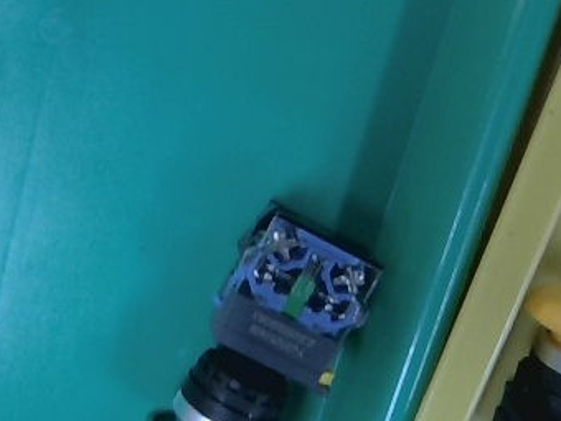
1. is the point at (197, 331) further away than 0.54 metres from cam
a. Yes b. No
b
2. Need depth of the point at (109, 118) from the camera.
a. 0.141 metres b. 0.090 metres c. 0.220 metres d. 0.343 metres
c
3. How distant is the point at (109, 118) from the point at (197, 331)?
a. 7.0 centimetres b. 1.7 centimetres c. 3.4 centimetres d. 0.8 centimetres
a
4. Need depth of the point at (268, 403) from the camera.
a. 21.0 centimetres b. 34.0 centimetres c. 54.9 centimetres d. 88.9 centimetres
a
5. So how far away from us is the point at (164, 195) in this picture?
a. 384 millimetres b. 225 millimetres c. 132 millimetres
b
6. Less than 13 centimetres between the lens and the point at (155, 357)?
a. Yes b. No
b
